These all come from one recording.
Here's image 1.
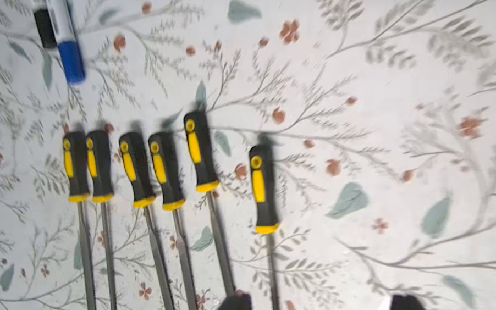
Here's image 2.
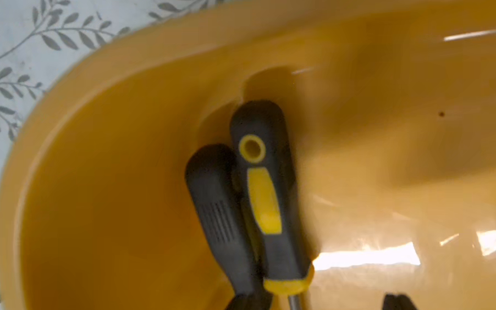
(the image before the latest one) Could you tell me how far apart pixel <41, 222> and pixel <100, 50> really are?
18.1 centimetres
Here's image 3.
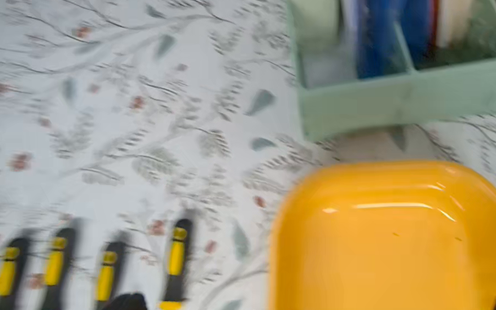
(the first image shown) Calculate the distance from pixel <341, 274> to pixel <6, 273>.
38.3 centimetres
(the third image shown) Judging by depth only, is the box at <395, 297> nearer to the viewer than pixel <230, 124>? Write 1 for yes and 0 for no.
1
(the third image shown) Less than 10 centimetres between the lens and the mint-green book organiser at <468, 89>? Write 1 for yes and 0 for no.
0
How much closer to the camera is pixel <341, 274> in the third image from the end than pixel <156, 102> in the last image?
11.0 centimetres
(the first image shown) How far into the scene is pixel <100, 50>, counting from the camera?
38.9 centimetres
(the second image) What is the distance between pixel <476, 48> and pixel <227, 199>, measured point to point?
8.5 centimetres
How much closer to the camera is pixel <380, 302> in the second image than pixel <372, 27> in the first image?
11.3 centimetres
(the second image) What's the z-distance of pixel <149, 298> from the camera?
12.8 centimetres
